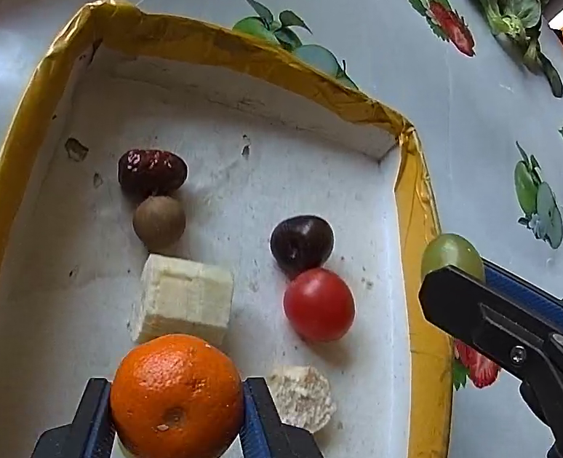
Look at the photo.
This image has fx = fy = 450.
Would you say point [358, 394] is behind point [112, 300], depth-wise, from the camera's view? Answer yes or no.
Yes.
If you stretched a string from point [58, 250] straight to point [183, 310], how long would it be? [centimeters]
6.0 cm.
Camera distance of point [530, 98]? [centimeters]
41.1 cm.
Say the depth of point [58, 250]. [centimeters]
16.2 cm.
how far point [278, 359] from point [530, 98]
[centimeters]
40.2 cm.
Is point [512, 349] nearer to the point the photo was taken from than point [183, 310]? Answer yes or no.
Yes.
